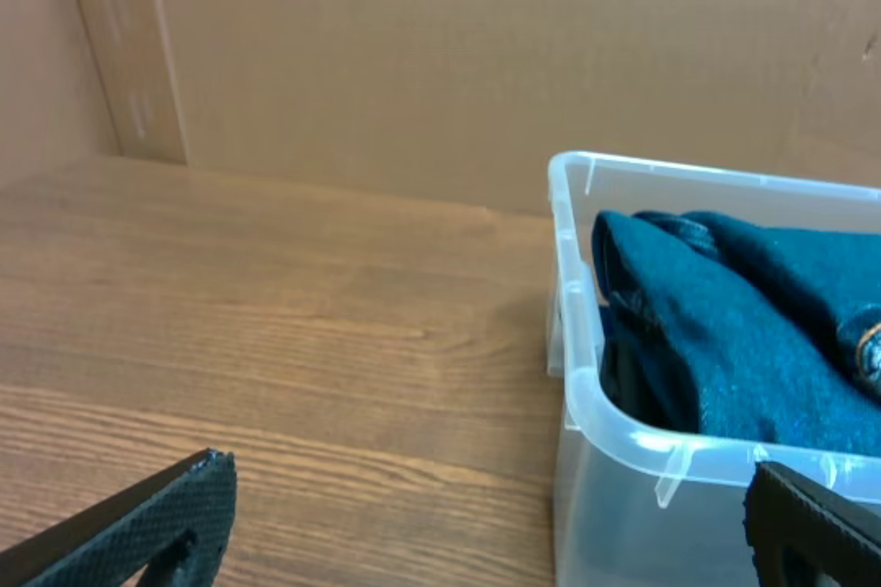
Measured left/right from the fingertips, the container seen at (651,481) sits 0.05 metres right.
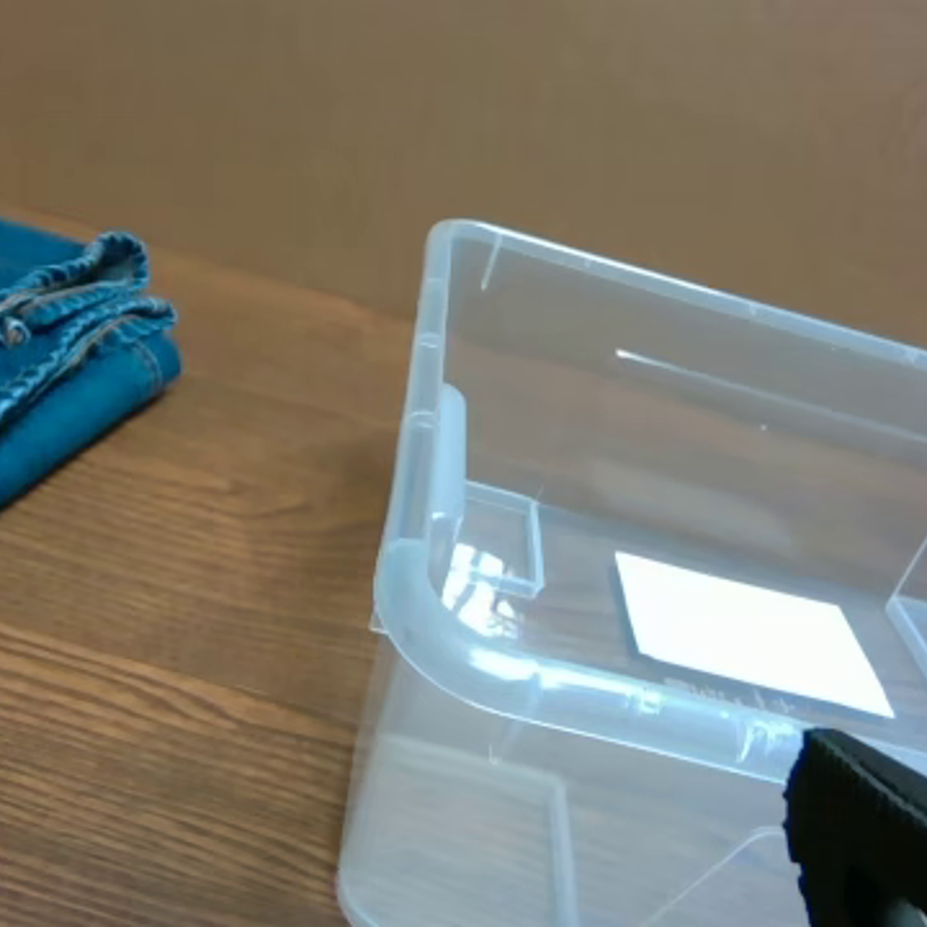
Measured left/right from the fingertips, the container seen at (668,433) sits 0.14 metres right.
